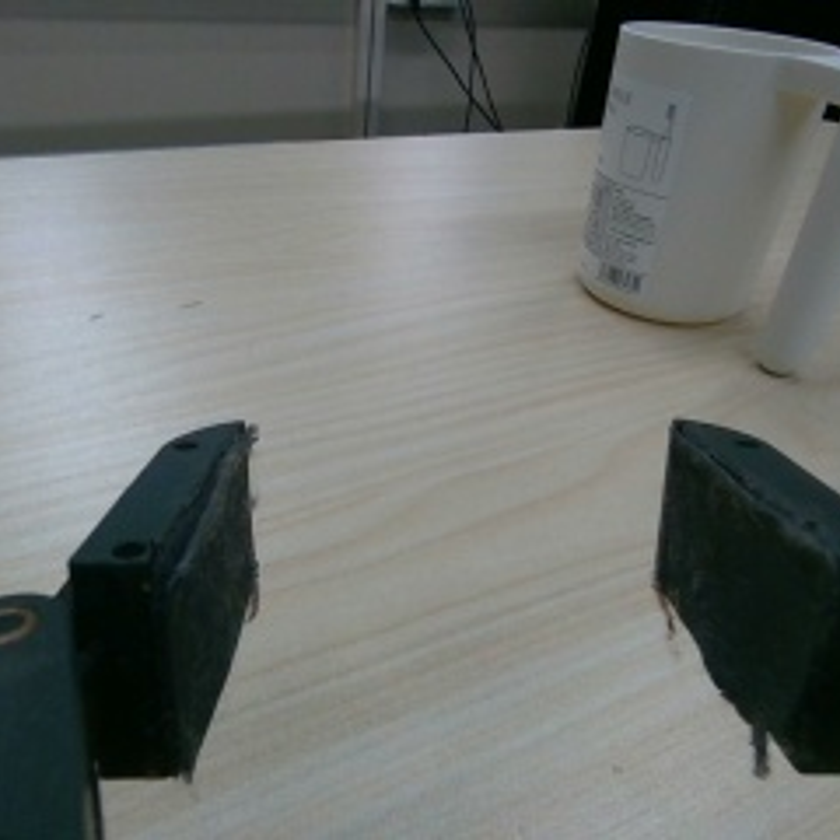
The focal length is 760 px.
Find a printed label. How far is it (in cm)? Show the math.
Location: (642, 131)
Endpoints: (612, 286), (652, 87)
Size in the image = √((652 - 612)² + (286 - 87)²) = 203 px
Physical size ≈ 7.1 cm
Distance = focal length × physical size / size in the image = 760 × 7.1 / 203 = 26.6 cm
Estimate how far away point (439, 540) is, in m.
0.184
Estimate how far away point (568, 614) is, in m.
0.169
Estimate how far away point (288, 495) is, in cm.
19.4
